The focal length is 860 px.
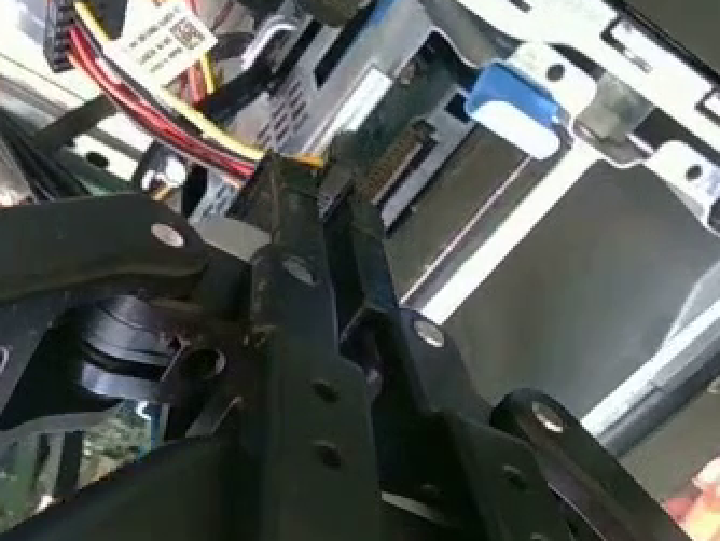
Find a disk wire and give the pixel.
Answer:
[210, 117]

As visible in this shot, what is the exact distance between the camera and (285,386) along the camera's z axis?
0.087 metres

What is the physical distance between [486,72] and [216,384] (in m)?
0.079

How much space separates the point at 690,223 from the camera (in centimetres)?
20.1

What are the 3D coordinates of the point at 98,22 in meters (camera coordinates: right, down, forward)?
(-0.050, -0.047, 0.158)

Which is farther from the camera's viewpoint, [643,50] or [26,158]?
[26,158]

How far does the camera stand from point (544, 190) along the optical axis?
16.9 centimetres

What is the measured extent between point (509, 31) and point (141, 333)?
74 millimetres

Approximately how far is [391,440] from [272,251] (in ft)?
0.101

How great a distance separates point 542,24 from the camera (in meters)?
0.135

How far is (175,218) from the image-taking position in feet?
0.375

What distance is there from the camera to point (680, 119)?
149 mm

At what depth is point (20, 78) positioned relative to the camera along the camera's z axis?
0.966ft

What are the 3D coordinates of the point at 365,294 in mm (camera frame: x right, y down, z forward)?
(1, 4, 130)

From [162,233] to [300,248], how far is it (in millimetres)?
23

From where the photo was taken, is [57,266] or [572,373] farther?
[572,373]

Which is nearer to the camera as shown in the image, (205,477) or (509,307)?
(205,477)

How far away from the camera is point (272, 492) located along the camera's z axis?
2.89 inches
